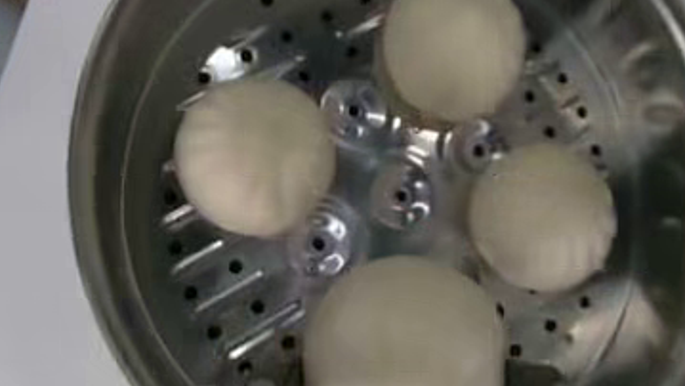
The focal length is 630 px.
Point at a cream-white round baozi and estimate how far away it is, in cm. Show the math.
Location: (542, 213)
Opposite edges: (502, 159), (585, 278)
Span in pixels = √((585 - 502)² + (278 - 159)²) = 145 px
Actual span ≈ 7.2 cm
Distance = focal length × actual span / span in pixels = 630 × 7.2 / 145 = 31.3 cm
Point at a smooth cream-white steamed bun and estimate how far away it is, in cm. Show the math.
Location: (254, 142)
Opposite edges: (199, 99), (310, 210)
Span in pixels = √((310 - 199)² + (210 - 99)²) = 157 px
Actual span ≈ 7.0 cm
Distance = focal length × actual span / span in pixels = 630 × 7.0 / 157 = 28.1 cm
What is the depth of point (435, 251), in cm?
32.9
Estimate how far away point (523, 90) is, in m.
0.351
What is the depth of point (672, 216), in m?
0.320
